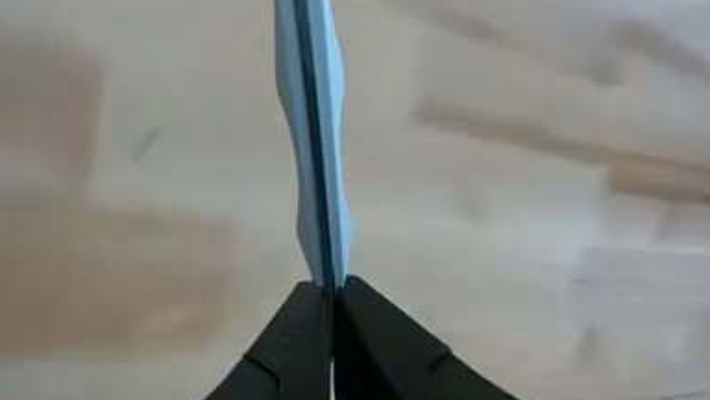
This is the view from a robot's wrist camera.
Prompt: In this picture, how far from the camera is the spot at (516, 347)? Tell me briefly.
Response: The spot at (516, 347) sits about 0.301m away.

Prompt: The spot at (559, 87) closer than 0.17m to the lens? Return a boolean.
Response: False

Prompt: What's the distance to the spot at (52, 239) from the camera position? Tell me briefly.
Response: Depth: 0.151m.

Prompt: Depth reading at the spot at (612, 169)? Tell me briefly.
Response: Close to 0.354m.

Prompt: Does the camera see the spot at (85, 297) from a shorter distance than the spot at (550, 369)? Return a boolean.
Response: True

